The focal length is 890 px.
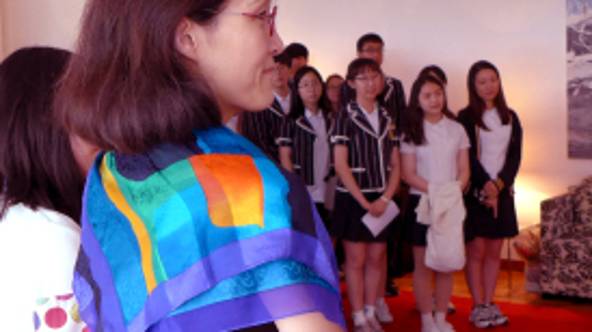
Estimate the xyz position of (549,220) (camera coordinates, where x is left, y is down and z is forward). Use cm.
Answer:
(-180, 39, 643)

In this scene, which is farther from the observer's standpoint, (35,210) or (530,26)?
(530,26)

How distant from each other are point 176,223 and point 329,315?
0.66ft

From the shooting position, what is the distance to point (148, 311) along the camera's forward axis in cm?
100

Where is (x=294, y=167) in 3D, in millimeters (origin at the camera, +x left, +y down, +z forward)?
(12, 9, 5821)

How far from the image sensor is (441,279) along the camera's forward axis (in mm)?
5360

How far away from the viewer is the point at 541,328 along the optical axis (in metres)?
5.60

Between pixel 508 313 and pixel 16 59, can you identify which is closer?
pixel 16 59

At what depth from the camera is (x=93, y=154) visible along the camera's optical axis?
1.54 m

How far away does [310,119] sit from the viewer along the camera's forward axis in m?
5.99

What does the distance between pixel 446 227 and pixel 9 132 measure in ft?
12.9

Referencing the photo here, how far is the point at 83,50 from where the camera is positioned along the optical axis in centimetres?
111

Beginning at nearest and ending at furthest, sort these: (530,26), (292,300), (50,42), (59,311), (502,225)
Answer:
1. (292,300)
2. (59,311)
3. (502,225)
4. (530,26)
5. (50,42)

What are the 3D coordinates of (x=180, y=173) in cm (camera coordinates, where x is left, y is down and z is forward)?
(13, 1, 100)

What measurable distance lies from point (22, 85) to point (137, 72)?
0.63m

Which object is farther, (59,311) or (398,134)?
(398,134)

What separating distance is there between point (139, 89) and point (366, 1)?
7.37 metres

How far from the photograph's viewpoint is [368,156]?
5285 mm

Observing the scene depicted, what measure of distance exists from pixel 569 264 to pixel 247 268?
5750 millimetres

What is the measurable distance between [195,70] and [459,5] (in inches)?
272

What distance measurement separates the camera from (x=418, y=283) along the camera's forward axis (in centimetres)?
549

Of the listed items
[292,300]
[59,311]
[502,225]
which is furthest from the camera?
[502,225]

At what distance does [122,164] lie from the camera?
3.58 ft
